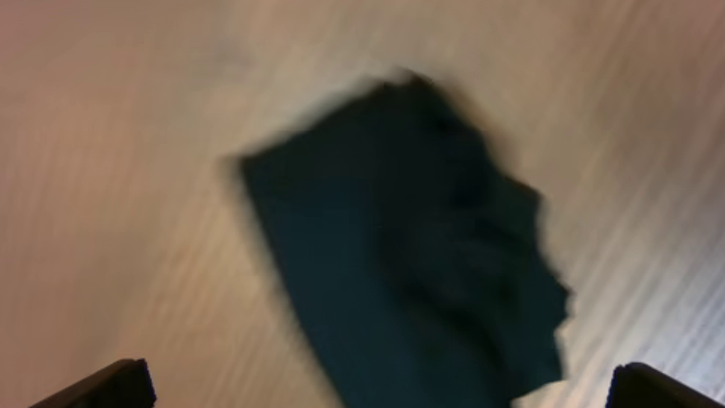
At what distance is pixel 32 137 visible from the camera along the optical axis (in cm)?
29.2

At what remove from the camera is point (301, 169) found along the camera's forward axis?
10.13 inches

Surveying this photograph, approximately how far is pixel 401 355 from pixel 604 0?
19.7 cm

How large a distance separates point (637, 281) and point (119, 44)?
294mm

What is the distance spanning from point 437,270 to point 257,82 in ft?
0.44

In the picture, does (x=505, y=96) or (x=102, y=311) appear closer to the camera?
(x=505, y=96)

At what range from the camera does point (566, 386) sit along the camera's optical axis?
24.1 cm

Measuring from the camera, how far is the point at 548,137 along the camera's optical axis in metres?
0.23

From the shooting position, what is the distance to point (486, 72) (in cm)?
23.1

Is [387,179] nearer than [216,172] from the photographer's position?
Yes

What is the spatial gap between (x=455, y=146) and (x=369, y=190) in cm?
4.8

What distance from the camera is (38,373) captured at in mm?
313

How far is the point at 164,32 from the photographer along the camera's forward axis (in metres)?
0.27

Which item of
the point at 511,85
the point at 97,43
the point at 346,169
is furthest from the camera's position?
the point at 97,43

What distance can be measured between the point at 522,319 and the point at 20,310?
11.81 inches

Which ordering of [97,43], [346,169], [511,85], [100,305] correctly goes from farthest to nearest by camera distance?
[100,305] → [97,43] → [346,169] → [511,85]

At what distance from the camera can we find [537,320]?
240mm

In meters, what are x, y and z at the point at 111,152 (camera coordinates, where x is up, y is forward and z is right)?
(0.029, 0.281, -0.141)

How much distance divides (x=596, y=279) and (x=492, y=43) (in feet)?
0.40

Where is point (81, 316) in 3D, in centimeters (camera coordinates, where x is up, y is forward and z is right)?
(-6.8, 30.0, -17.0)

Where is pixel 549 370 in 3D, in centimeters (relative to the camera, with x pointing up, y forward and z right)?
(-8.4, 24.2, 9.4)

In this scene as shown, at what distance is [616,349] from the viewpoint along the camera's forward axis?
0.23 metres

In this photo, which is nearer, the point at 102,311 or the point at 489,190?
the point at 489,190
